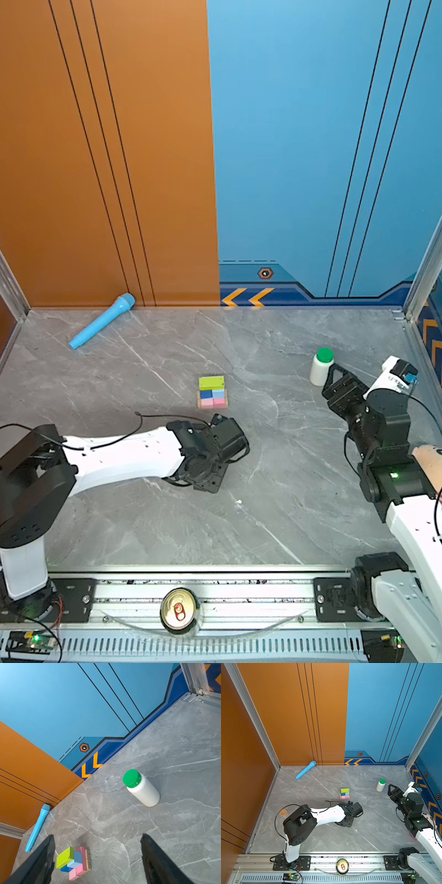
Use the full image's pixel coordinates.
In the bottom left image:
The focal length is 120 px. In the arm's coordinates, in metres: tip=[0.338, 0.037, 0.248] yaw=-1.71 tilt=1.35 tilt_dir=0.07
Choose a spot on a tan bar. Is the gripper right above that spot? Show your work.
Tan bar: pixel (88, 860)
Spot straight below the gripper: (189, 877)
Offset right in the image ≈ -0.243 m
Offset up in the image ≈ 0.058 m
Image right, in the arm's axes = (cos(yaw), sin(yaw)) = (cos(-1.71), sin(-1.71)) = (-0.139, -0.990)
Image up, in the arm's axes = (-sin(yaw), cos(yaw)) = (0.990, -0.139)
Move = offset right × image right + offset up × image up = -0.243 × (-0.139, -0.990) + 0.058 × (0.990, -0.139) = (0.091, 0.233) m
Target = tip + move = (0.338, 0.037) + (0.091, 0.233) = (0.429, 0.270) m
Length of the move = √(0.091² + 0.233²) = 0.250 m
Lined up (within 0.02 m)? 0.250 ≥ 0.02, so no
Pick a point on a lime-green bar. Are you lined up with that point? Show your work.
Lime-green bar: pixel (64, 857)
Spot straight below the gripper: (189, 877)
Offset right in the image ≈ -0.270 m
Offset up in the image ≈ 0.058 m
Image right, in the arm's axes = (cos(yaw), sin(yaw)) = (cos(-1.71), sin(-1.71)) = (-0.139, -0.990)
Image up, in the arm's axes = (-sin(yaw), cos(yaw)) = (0.990, -0.139)
Move = offset right × image right + offset up × image up = -0.270 × (-0.139, -0.990) + 0.058 × (0.990, -0.139) = (0.095, 0.259) m
Target = tip + move = (0.338, 0.037) + (0.095, 0.259) = (0.433, 0.296) m
Length of the move = √(0.095² + 0.259²) = 0.276 m
Lined up (within 0.02 m)? 0.276 ≥ 0.02, so no
